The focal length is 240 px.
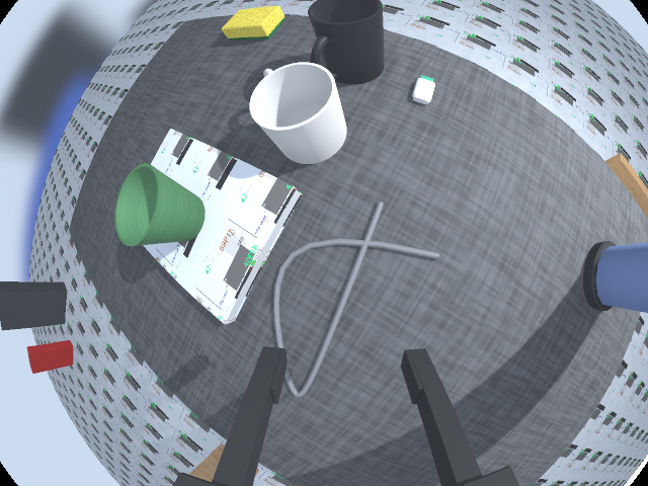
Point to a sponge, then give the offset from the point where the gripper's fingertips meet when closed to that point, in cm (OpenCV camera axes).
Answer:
(254, 23), offset (-12.3, -41.5, 14.0)

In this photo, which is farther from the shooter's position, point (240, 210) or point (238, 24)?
point (238, 24)

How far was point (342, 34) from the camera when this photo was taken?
0.580ft

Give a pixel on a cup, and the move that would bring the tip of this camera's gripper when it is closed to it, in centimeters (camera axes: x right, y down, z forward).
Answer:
(169,214), offset (-15.5, -9.2, 6.7)

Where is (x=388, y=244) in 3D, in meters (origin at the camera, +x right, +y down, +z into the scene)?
(0.062, 0.001, 0.229)

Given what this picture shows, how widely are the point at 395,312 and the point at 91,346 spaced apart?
240.7 cm

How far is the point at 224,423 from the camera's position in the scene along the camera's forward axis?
10.13 inches

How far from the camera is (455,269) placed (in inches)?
8.62

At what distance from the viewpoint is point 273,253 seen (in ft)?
0.851

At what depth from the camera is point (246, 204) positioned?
0.809 ft

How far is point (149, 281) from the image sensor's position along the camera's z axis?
30.0cm

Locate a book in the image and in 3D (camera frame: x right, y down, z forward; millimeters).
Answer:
[228,226], at (-104, -18, 249)

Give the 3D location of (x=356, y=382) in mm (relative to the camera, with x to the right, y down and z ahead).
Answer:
(35, 149, 229)

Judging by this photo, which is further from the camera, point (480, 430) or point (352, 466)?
point (352, 466)

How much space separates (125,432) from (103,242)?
224.7 centimetres

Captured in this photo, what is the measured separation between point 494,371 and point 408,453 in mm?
143

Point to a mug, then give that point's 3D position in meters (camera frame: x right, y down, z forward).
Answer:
(297, 104), at (-0.032, -0.163, 0.255)

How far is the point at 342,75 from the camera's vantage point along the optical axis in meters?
0.244

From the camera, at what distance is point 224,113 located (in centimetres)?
29.4

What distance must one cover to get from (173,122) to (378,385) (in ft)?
1.576

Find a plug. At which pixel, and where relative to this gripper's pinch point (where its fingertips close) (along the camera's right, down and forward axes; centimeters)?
(423, 90), offset (10.4, -24.3, 10.3)

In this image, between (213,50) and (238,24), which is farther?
(213,50)
